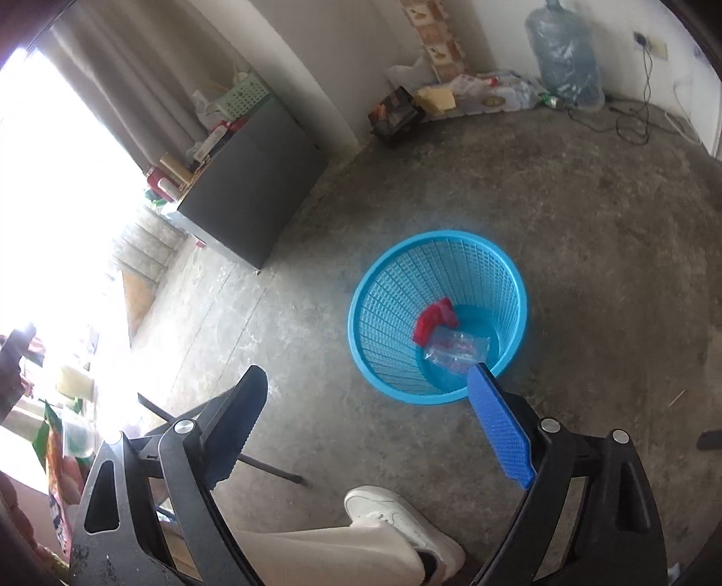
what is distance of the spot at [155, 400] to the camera about 105.1 centimeters
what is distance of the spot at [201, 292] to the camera about 120.0 centimeters
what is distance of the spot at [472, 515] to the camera about 36.6 centimeters
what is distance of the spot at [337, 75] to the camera about 83.8 centimeters
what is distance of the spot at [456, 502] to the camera about 39.2 centimeters
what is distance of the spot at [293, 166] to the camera about 97.9 centimeters
